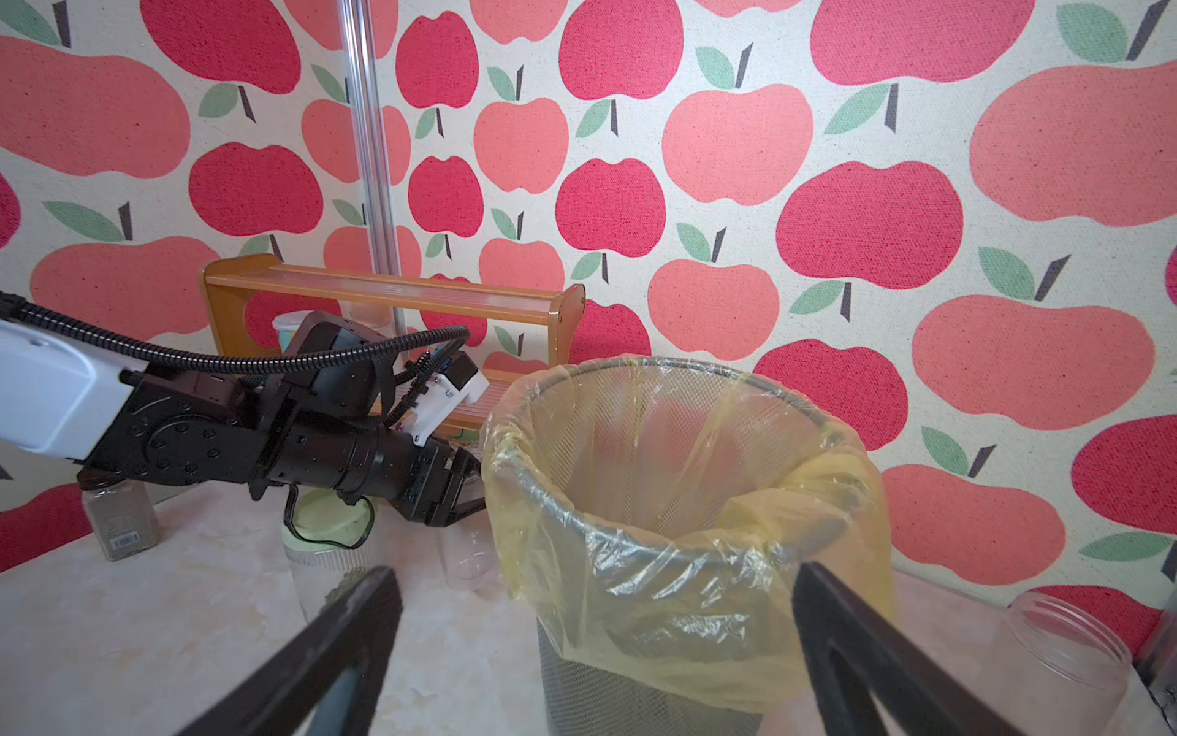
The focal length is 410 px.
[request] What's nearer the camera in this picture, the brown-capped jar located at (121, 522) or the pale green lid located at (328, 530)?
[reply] The pale green lid is closest.
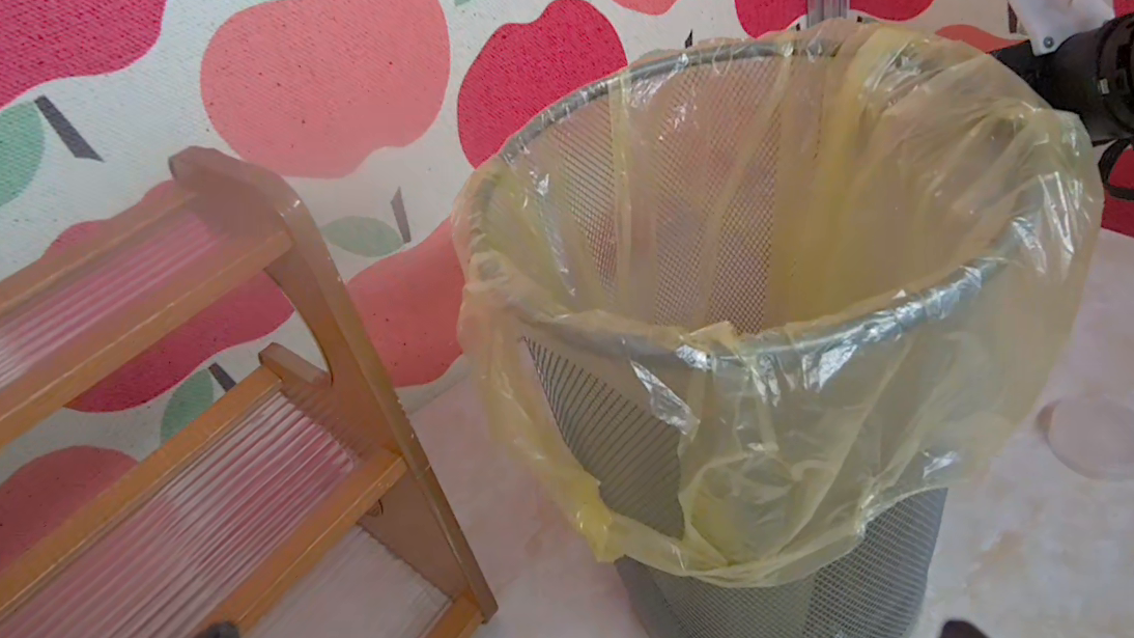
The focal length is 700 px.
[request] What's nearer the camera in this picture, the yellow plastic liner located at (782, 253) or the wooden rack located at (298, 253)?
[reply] The wooden rack is closest.
